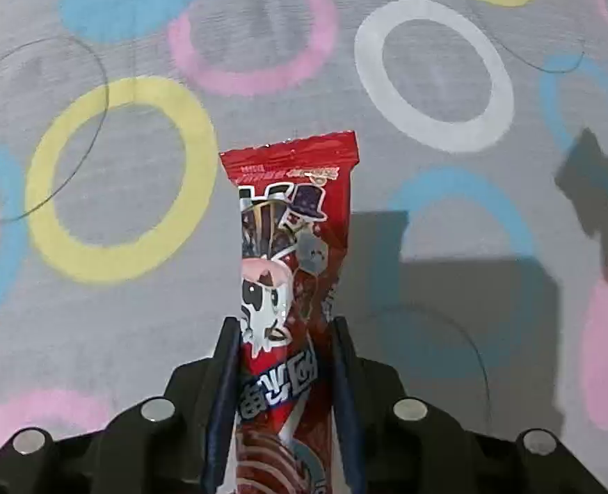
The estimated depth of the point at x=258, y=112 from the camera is 201 millimetres.
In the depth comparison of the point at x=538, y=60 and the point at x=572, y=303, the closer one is the point at x=572, y=303.
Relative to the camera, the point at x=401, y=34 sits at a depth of 223 millimetres.
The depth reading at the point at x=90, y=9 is 202 millimetres.
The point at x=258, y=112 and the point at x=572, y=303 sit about 198 millimetres from each other.
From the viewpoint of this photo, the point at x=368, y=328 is 186 millimetres away.
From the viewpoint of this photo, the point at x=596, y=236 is 213 millimetres away.
